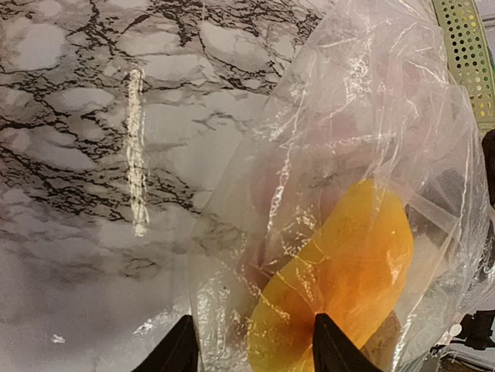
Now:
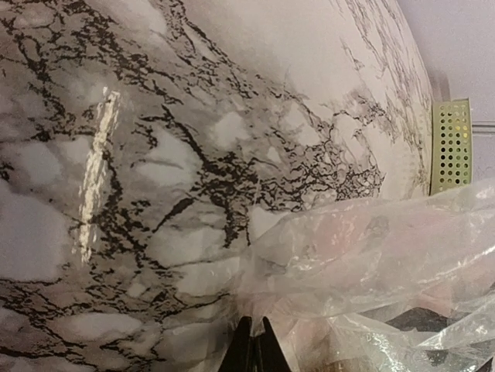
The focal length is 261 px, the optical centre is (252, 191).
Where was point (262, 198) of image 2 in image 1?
[210, 17]
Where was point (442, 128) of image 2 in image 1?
[447, 17]
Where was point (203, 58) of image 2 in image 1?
out of view
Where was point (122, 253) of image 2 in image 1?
[100, 47]
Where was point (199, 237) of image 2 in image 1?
[157, 37]
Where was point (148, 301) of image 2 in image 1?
[119, 79]
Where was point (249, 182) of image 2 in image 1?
[195, 6]
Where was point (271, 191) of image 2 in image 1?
[217, 13]
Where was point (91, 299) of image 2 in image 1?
[77, 77]
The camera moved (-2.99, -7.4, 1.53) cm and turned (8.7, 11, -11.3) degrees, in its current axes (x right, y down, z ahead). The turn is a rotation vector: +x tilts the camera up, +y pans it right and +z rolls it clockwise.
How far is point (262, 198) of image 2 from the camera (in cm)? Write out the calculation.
In image 1: (210, 17)
Lens distortion: too large to triangulate
Depth ≈ 9.8 cm
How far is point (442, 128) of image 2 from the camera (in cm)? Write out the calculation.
In image 1: (447, 17)
Lens distortion: too large to triangulate
Depth ≈ 41.0 cm
